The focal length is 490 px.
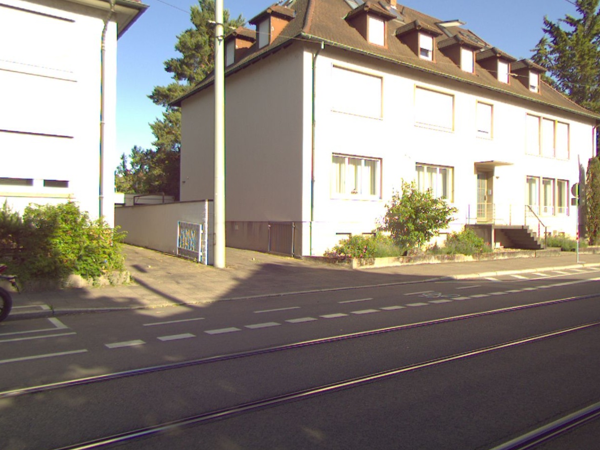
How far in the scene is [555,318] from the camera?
7737 mm

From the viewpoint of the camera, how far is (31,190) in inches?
471

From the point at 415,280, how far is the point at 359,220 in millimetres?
5547

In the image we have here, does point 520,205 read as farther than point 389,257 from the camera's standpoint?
Yes

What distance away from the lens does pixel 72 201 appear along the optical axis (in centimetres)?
1105

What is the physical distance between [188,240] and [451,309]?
945 centimetres

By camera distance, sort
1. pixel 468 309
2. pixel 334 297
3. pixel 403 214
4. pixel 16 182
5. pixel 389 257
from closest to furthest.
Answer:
1. pixel 468 309
2. pixel 334 297
3. pixel 16 182
4. pixel 389 257
5. pixel 403 214

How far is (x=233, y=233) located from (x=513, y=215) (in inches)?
562

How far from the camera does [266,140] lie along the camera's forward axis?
18.7m

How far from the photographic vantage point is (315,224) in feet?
57.2

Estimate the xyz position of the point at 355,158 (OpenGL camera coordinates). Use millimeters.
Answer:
(2168, 2526, -19217)

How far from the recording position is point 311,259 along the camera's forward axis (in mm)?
16450

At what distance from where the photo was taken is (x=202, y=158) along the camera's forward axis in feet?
76.7

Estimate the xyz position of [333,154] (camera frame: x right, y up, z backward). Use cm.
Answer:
(125, 258, -1851)

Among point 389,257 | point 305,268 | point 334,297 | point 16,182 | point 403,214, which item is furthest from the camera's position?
point 403,214

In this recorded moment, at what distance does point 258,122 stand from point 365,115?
13.8 feet

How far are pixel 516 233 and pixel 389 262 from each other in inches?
407

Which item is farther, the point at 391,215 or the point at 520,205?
the point at 520,205

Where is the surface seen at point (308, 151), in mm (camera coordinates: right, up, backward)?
(286, 2486, -17147)

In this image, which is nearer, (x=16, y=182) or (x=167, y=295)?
(x=167, y=295)

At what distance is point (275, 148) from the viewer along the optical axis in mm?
18153

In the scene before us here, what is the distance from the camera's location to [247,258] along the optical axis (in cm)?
1586

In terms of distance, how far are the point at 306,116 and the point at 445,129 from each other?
779 cm
